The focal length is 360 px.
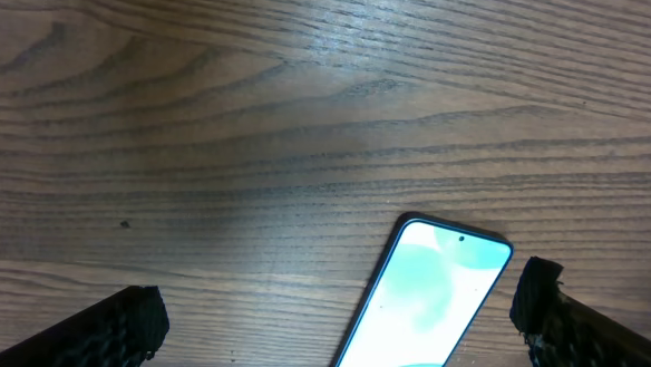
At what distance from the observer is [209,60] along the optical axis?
0.528ft

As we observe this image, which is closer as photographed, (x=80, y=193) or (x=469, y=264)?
(x=80, y=193)

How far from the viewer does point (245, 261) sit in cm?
20.6

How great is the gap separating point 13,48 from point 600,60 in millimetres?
274

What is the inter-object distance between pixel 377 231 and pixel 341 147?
0.183 ft

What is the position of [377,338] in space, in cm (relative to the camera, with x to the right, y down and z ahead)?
(3.3, 9.9, 23.3)

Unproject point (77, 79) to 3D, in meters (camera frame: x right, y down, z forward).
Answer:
(-0.109, -0.046, 0.158)

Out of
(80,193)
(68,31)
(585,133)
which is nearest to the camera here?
(68,31)

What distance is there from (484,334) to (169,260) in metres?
0.215

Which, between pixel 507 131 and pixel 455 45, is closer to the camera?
pixel 455 45

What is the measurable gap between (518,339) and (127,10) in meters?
0.312

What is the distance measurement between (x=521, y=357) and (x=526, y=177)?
5.97 inches

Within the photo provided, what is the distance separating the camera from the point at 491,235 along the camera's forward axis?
0.723 ft

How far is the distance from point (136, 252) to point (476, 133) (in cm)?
19.3

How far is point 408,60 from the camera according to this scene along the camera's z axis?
17.2 cm

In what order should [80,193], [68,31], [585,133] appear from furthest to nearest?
[585,133] > [80,193] > [68,31]

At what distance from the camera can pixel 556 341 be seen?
81mm

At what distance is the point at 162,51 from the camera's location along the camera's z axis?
0.516 ft

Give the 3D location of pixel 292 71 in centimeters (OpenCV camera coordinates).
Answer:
(-1.5, -5.2, 16.7)

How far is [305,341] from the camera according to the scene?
23.7 cm

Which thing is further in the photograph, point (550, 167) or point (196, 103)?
point (550, 167)

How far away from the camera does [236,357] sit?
235 mm

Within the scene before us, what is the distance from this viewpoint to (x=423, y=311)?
0.228m
